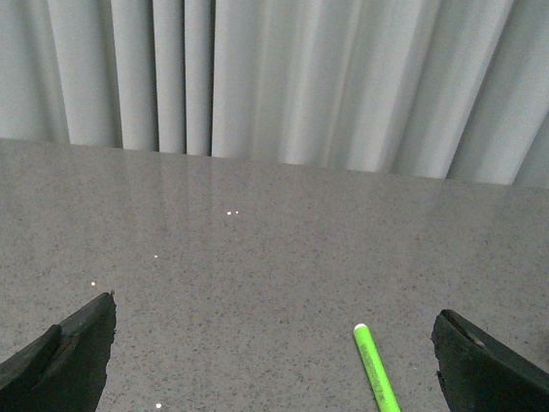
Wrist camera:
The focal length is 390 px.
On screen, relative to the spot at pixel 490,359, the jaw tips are higher.
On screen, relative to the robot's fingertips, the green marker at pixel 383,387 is lower.
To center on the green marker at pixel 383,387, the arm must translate right.
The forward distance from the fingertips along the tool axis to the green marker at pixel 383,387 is 133 millimetres.
